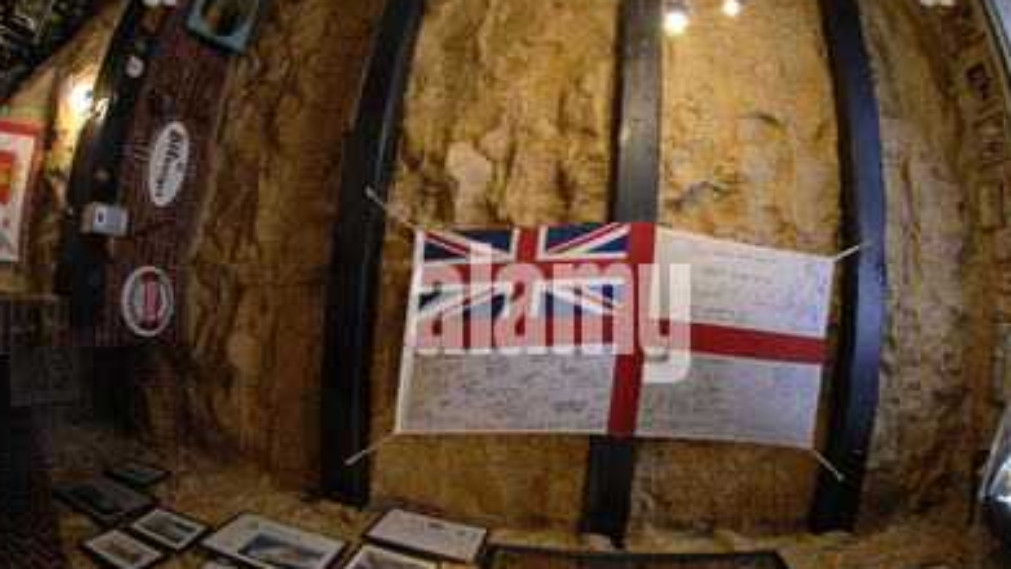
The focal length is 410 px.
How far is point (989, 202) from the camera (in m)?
3.03
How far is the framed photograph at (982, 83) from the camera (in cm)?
303.5
